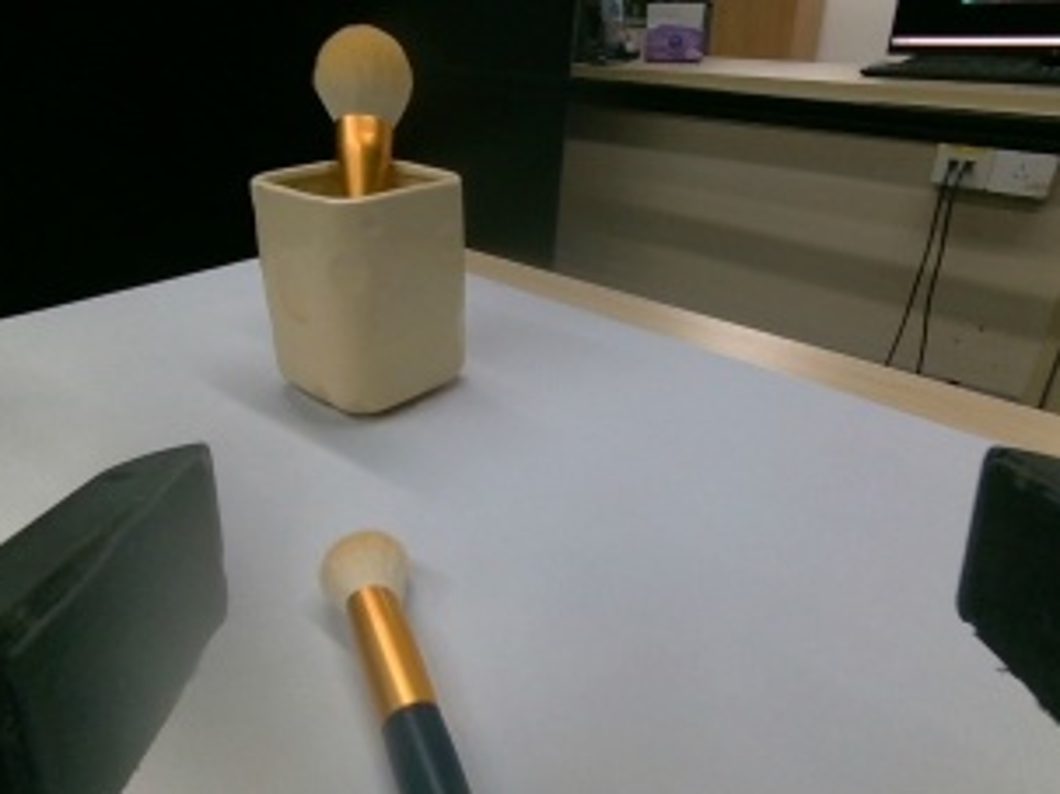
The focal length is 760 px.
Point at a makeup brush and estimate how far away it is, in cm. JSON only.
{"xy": [365, 75], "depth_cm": 37.4}
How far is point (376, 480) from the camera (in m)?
0.33
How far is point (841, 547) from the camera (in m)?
0.29
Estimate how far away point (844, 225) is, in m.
1.39
